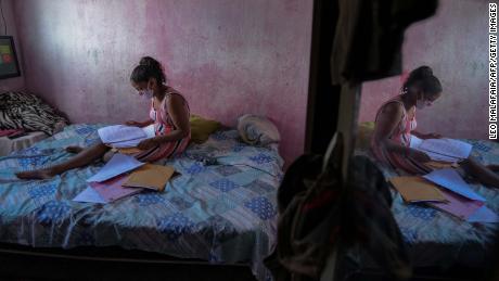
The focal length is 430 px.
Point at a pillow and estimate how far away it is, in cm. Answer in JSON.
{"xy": [257, 130], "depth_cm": 384.1}
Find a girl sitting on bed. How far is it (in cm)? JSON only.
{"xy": [160, 115], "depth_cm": 359.4}
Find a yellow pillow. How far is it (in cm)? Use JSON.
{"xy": [202, 128], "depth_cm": 400.2}
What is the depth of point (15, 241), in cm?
266.4
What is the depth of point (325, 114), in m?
1.814
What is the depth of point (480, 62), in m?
2.008
